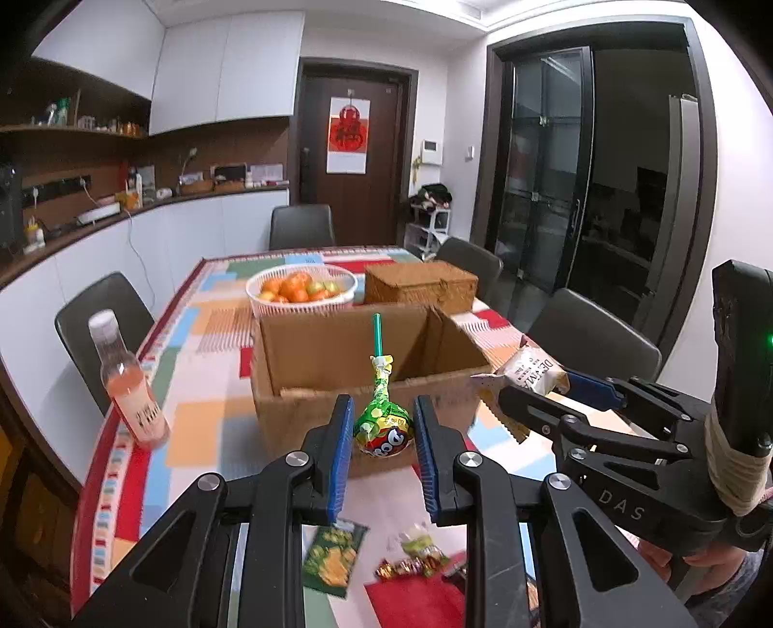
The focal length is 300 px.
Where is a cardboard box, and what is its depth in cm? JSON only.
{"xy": [441, 284], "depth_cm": 66.4}
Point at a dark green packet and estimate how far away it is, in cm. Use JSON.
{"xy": [331, 557], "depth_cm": 22.2}
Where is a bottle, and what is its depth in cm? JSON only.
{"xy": [154, 428], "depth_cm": 29.6}
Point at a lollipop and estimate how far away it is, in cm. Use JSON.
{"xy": [385, 426], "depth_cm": 11.0}
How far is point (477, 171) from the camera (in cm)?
181.5
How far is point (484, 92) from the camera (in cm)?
150.8
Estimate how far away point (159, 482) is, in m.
0.259
